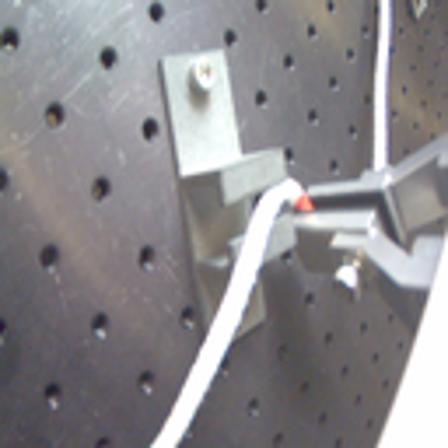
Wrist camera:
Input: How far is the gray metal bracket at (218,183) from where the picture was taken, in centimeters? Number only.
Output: 11.5
